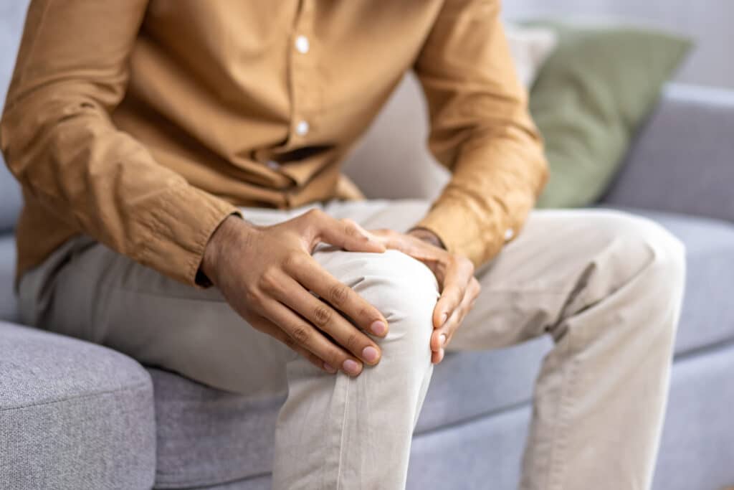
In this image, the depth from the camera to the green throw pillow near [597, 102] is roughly 8.1 feet.
